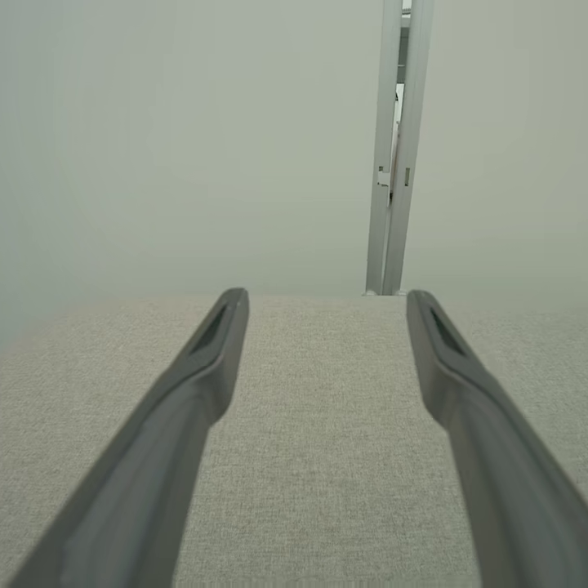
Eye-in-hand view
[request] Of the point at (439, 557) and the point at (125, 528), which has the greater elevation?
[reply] the point at (125, 528)
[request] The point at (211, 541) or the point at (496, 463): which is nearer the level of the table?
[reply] the point at (211, 541)
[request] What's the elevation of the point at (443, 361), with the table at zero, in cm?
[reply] 18.8 cm
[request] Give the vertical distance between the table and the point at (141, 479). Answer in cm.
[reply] 18.9 cm
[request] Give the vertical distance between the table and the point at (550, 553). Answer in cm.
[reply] 18.4 cm
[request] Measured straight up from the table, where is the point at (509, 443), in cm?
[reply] 18.6 cm
